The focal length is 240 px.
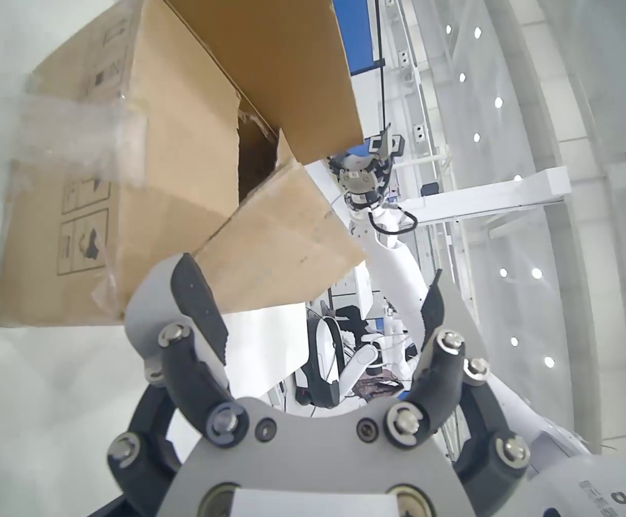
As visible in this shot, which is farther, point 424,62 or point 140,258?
point 424,62

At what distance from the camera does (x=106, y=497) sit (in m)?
0.218

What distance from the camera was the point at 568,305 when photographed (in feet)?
14.873

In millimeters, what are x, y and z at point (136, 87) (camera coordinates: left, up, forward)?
(109, 105, 143)

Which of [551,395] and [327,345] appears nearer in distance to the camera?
[327,345]

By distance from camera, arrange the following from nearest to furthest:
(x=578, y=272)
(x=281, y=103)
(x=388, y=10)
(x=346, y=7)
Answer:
(x=281, y=103), (x=346, y=7), (x=578, y=272), (x=388, y=10)

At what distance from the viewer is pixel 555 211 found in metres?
4.630

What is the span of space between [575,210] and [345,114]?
20.524 ft

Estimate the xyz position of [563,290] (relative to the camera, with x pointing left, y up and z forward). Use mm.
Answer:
(-5213, -671, 4600)

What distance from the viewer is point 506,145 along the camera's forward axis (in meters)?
4.829

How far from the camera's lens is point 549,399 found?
4903 millimetres

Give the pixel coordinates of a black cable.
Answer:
[389, 232]

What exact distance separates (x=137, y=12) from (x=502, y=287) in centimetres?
778.0

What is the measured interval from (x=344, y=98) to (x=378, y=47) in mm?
2953

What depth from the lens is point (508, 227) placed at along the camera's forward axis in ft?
19.177

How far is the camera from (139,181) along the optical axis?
5.57 inches

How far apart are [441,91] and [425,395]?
779.5cm

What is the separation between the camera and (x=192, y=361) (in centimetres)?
7.3
